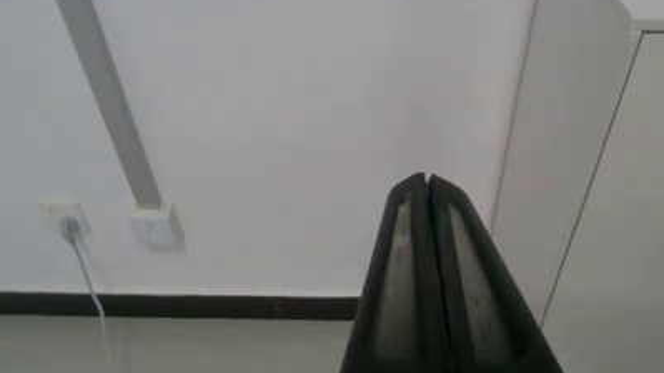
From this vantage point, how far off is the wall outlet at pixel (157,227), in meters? Depth: 0.846 meters.
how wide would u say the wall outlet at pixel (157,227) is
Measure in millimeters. Just about 72 millimeters.
